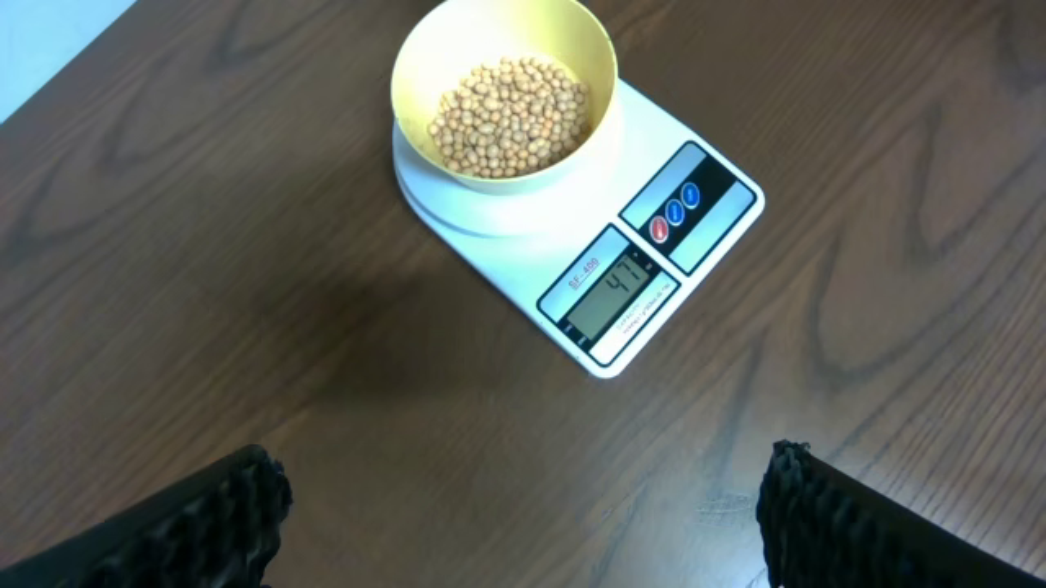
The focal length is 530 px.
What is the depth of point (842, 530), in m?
0.078
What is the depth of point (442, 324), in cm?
33.2
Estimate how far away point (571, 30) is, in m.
0.296
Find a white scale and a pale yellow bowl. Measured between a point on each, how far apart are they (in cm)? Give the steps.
White scale: pixel (597, 247), depth ~ 31.3 cm
Pale yellow bowl: pixel (478, 31), depth ~ 30.9 cm
Offset in the image plane ~ 14.4 cm
Depth offset = 31.3 - 30.9 = 0.4 cm
Total distance = sqrt(offset in the image plane**2 + depth offset**2) = sqrt(14.4**2 + 0.4**2) = 14.4 cm
